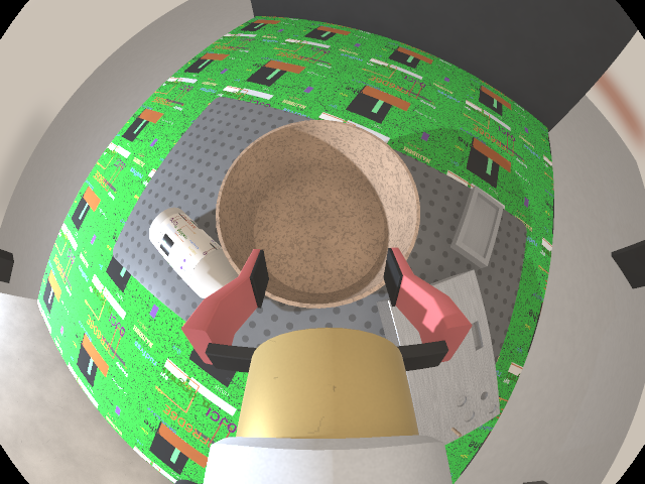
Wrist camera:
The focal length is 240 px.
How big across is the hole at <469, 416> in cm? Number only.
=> 1.6
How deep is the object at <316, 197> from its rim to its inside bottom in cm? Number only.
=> 8.3
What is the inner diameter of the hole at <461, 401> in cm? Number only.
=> 1.5
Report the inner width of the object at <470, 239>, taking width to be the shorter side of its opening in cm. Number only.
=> 4.6
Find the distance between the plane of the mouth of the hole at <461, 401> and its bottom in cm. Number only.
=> 0.4
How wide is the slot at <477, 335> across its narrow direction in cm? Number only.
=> 1.2
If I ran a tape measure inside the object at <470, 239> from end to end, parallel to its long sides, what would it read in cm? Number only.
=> 9.5
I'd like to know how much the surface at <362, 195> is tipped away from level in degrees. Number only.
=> 0
